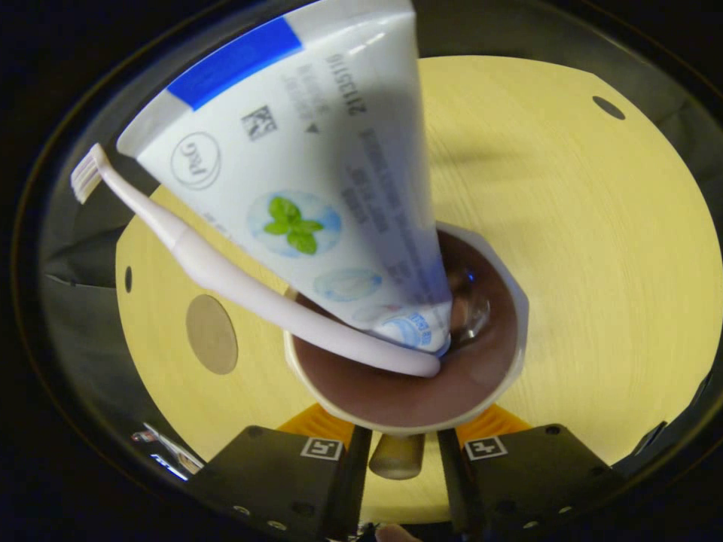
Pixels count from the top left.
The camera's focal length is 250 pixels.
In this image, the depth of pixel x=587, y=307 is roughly 124 millimetres.
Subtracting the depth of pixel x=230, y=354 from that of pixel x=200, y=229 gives 44 millimetres.
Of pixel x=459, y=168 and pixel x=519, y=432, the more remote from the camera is pixel x=459, y=168.
